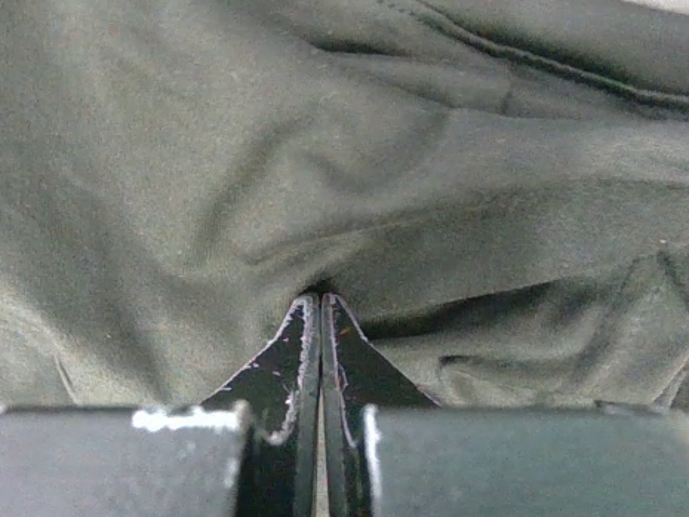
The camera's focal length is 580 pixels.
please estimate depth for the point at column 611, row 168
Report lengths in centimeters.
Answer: Looks like 12.4 centimeters.
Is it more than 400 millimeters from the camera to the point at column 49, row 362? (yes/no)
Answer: No.
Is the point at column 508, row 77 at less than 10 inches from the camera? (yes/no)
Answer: Yes.
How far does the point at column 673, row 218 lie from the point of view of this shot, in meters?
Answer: Approximately 0.128 meters.
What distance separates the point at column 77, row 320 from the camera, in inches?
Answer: Close to 5.7 inches.
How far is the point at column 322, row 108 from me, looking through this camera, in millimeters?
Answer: I'd estimate 125 millimeters.
